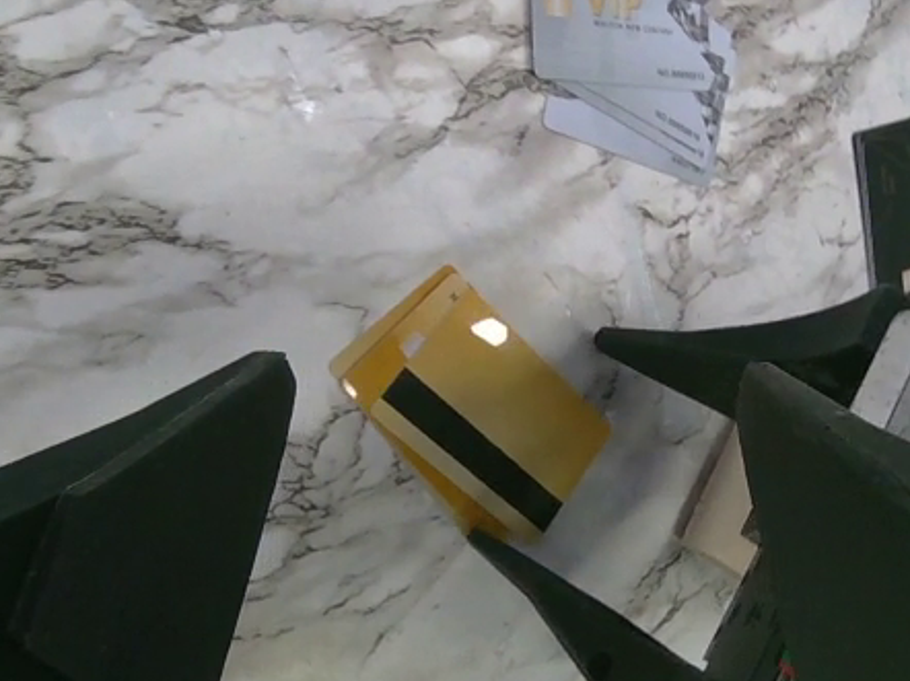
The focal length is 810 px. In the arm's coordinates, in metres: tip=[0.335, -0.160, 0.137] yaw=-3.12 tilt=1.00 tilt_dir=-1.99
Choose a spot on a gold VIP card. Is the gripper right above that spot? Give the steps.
Gold VIP card: at (445, 379)
Going straight down, the gripper lands at: (306, 340)
Offset right in the picture ≈ 0.048 m
Offset up in the picture ≈ -0.015 m
Picture right, in the arm's axes = (cos(yaw), sin(yaw)) = (cos(-3.12), sin(-3.12)) = (-1.000, -0.022)
Picture up, in the arm's axes = (-sin(yaw), cos(yaw)) = (0.022, -1.000)
Move = offset right * picture right + offset up * picture up = 0.048 * (-1.000, -0.022) + (-0.015) * (0.022, -1.000) = (-0.048, 0.014) m
Target = tip + move = (0.335, -0.160) + (-0.048, 0.014) = (0.287, -0.146) m
Length of the move = sqrt((-0.048)^2 + 0.014^2) = 0.050 m
Lined up (within 0.02 m)? 0.050 >= 0.02, so no
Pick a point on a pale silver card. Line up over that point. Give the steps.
Pale silver card: at (620, 15)
Going straight down, the gripper lands at: (306, 340)
Offset right in the picture ≈ 0.120 m
Offset up in the picture ≈ 0.119 m
Picture right, in the arm's axes = (cos(yaw), sin(yaw)) = (cos(-3.12), sin(-3.12)) = (-1.000, -0.022)
Picture up, in the arm's axes = (-sin(yaw), cos(yaw)) = (0.022, -1.000)
Move = offset right * picture right + offset up * picture up = 0.120 * (-1.000, -0.022) + 0.119 * (0.022, -1.000) = (-0.117, -0.122) m
Target = tip + move = (0.335, -0.160) + (-0.117, -0.122) = (0.218, -0.282) m
Length of the move = sqrt((-0.117)^2 + (-0.122)^2) = 0.169 m
Already lined up (within 0.02 m)? 0.169 >= 0.02, so no
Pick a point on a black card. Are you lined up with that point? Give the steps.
Black card: at (890, 153)
Going straight down, the gripper lands at: (306, 340)
Offset right in the picture ≈ 0.291 m
Offset up in the picture ≈ 0.080 m
Picture right, in the arm's axes = (cos(yaw), sin(yaw)) = (cos(-3.12), sin(-3.12)) = (-1.000, -0.022)
Picture up, in the arm's axes = (-sin(yaw), cos(yaw)) = (0.022, -1.000)
Move = offset right * picture right + offset up * picture up = 0.291 * (-1.000, -0.022) + 0.080 * (0.022, -1.000) = (-0.289, -0.086) m
Target = tip + move = (0.335, -0.160) + (-0.289, -0.086) = (0.046, -0.246) m
Length of the move = sqrt((-0.289)^2 + (-0.086)^2) = 0.302 m
Lined up (within 0.02 m)? 0.302 >= 0.02, so no
